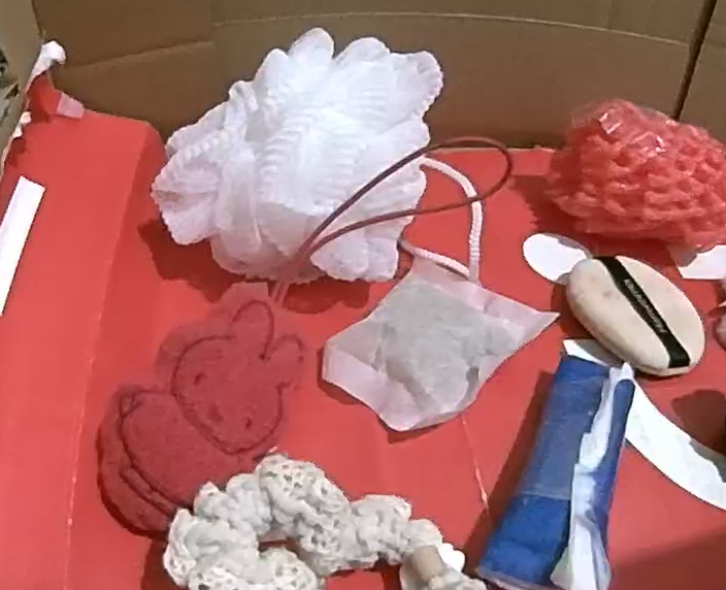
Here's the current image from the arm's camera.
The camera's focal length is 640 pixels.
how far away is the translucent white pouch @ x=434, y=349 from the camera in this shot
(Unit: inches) 7.4 inches
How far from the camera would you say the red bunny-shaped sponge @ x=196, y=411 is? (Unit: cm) 15.0 centimetres
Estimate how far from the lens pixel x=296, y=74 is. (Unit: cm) 19.7 centimetres
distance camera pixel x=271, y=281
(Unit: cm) 21.4 centimetres
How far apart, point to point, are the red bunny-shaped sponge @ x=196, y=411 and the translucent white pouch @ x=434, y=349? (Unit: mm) 74 millimetres
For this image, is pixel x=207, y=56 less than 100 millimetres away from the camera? no
